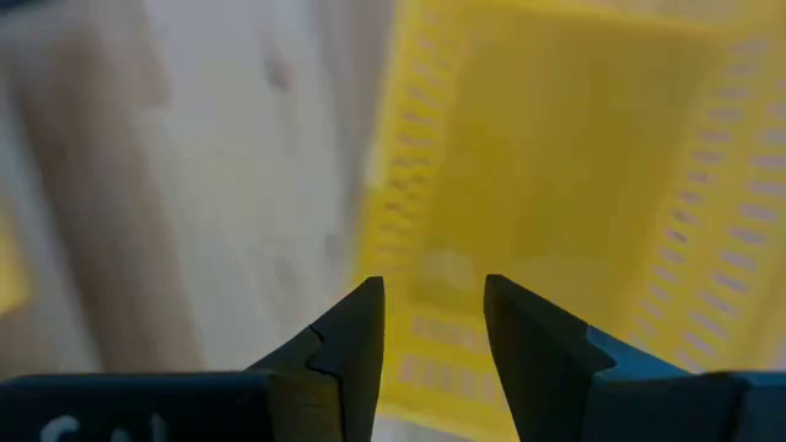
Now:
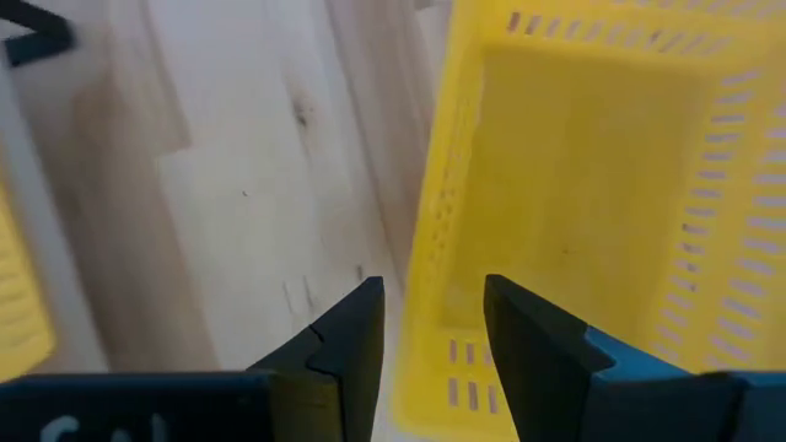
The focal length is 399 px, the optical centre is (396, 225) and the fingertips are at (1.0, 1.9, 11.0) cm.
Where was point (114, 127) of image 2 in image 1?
[96, 81]
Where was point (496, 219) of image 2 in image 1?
[470, 194]
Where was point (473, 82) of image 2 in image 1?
[451, 47]
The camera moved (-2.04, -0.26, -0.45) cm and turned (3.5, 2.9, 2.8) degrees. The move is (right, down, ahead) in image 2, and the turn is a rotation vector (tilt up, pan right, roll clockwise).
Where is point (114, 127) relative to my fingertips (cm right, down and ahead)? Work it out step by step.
In image 1: (96, 81)
Lens distortion: small
Corrected for the turn = (96, 81) rotated by (-3.5, -2.9, -2.8) degrees = (63, 118)
Disparity in x = 63 − 114 = -51 px
Pixels from centre = 63 − 396 = -333 px
Depth = (focal length × move right − pixels from centre × move ahead) ÷ disparity = (399 × (-2.04) − (-333) × (-0.45)) ÷ (-51) = (-813.96 − 149.85) ÷ (-51) = -963.81 ÷ (-51) = 18.9 cm
Right of the camera ≈ -13.6 cm
Down from the camera ≈ -4.7 cm
From the fingertips = (right, down, depth) − fingertips = (-13.6, -4.7, 18.9) − (1.0, 1.9, 11.0) = (-14.6, -6.6, 7.9) cm
Between the fingers? no
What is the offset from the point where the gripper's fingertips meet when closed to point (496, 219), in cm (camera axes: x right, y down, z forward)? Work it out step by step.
In image 1: (470, 194)
Lens distortion: small
Corrected for the turn = (470, 194) rotated by (-3.5, -2.9, -2.8) degrees = (448, 216)
Disparity in x = 448 − 496 = -48 px
Pixels from centre = 448 − 396 = 52 px
Depth = (focal length × move right − pixels from centre × move ahead) ÷ disparity = (399 × (-2.04) − 52 × (-0.45)) ÷ (-48) = (-813.96 − (-23.4)) ÷ (-48) = -790.56 ÷ (-48) = 16.5 cm
Right of the camera = (x − centre x) × depth ÷ focal length = (496 − 396) × 16.5 ÷ 399 = 4.1 cm
Down from the camera = (y − centre y) × depth ÷ focal length = (219 − 225) × 16.5 ÷ 399 = -0.2 cm
From the fingertips = (right, down, depth) − fingertips = (4.1, -0.2, 16.5) − (1.0, 1.9, 11.0) = (3.1, -2.1, 5.5) cm
Between the fingers? no
